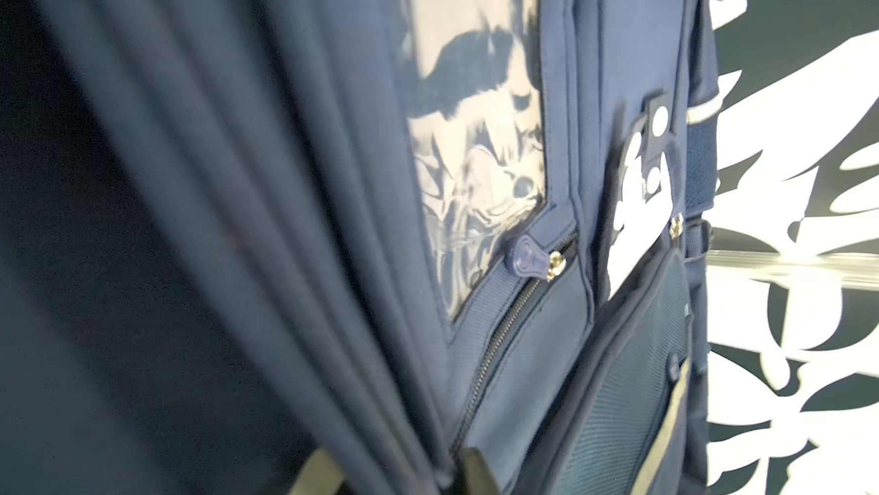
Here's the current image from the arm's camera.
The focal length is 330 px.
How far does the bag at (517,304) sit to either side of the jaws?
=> 3.0 cm right
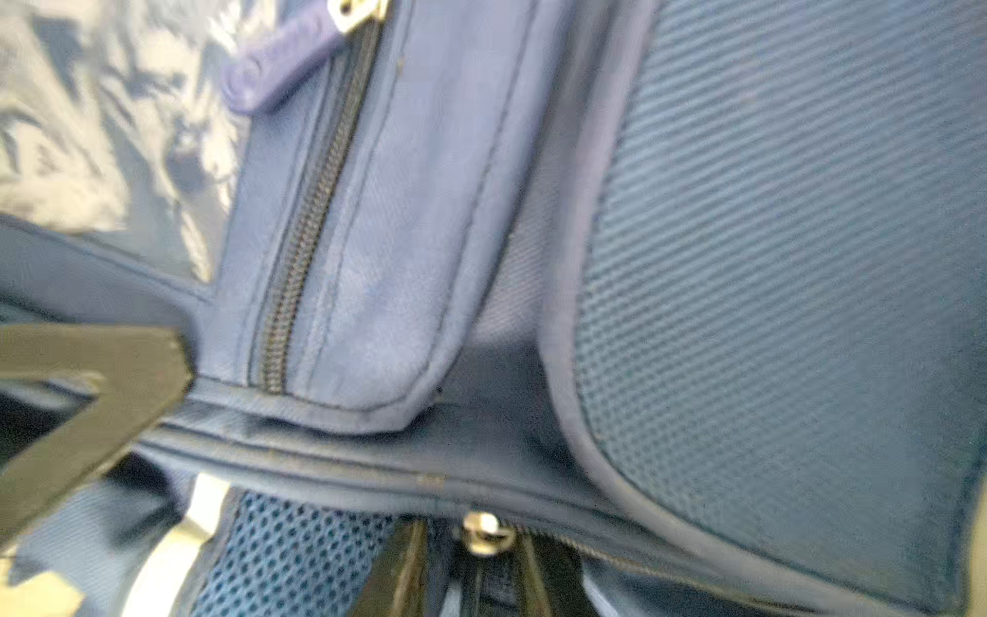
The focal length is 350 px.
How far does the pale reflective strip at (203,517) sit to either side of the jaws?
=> 7.4 cm left
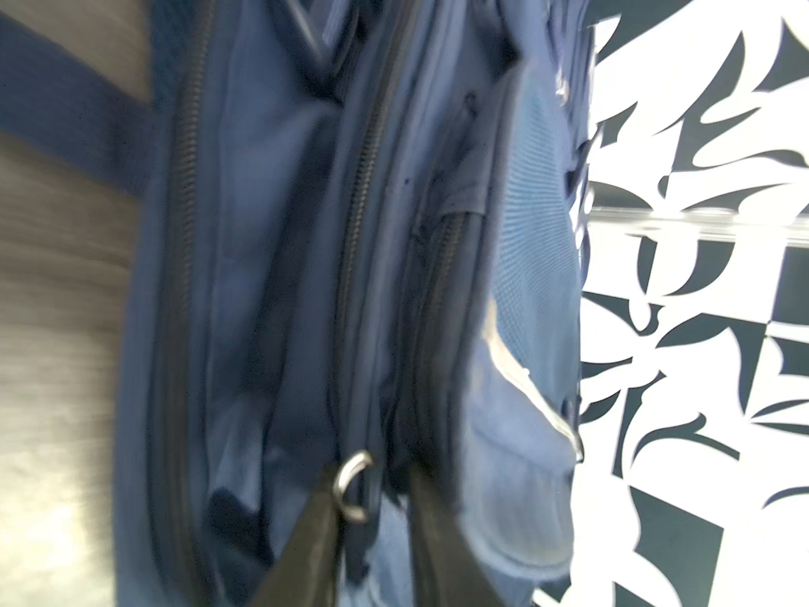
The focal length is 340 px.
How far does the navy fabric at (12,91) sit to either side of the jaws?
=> 9.2 cm left
